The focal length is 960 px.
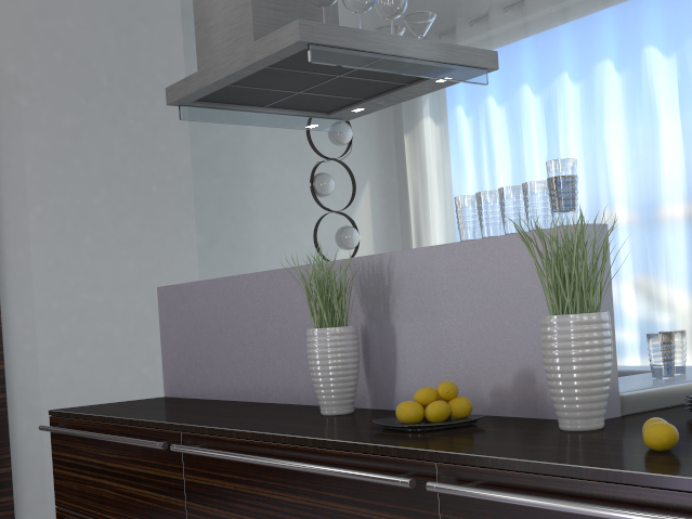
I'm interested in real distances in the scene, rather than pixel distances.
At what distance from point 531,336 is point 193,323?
1735 mm

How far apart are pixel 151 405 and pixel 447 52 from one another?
168 centimetres

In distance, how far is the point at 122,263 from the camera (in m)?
5.12

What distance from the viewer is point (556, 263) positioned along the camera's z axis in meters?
1.99

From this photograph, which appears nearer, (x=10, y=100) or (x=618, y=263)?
(x=10, y=100)

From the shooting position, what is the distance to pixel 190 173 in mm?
5411

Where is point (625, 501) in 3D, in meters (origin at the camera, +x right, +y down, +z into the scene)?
(0.44, 0.38, 1.49)

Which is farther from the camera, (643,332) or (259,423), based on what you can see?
(643,332)

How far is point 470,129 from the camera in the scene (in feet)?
21.7

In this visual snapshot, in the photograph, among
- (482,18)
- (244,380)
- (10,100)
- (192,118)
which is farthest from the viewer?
(482,18)

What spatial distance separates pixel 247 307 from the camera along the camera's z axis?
3.35 metres

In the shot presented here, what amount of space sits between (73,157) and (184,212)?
670mm

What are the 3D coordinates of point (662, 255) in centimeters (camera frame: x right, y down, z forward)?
(180, -2, 544)

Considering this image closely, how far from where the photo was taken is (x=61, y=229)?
4.95 metres

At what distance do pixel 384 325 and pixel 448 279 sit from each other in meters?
0.30

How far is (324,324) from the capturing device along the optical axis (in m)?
2.67

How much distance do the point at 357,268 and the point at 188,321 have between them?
1.10 metres

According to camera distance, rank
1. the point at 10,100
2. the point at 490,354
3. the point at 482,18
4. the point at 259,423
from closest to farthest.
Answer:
the point at 490,354 → the point at 259,423 → the point at 10,100 → the point at 482,18

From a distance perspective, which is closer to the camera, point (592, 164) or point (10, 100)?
point (10, 100)

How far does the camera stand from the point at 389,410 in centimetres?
271

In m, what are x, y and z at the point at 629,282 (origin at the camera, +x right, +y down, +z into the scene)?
(1.66, 0.13, 5.56)

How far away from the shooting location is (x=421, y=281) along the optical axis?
8.52 ft

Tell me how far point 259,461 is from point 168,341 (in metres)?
1.65
